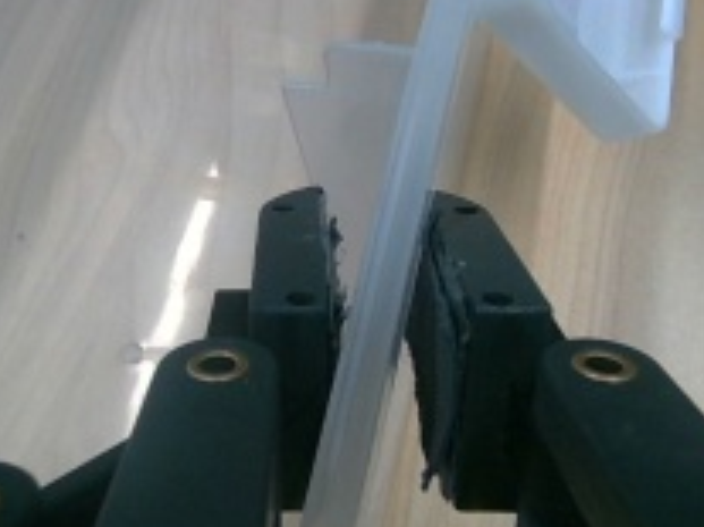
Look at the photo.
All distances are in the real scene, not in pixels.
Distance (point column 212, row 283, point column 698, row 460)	14.6 centimeters
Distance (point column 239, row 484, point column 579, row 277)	14.0 centimeters
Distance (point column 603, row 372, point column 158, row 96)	17.9 centimeters
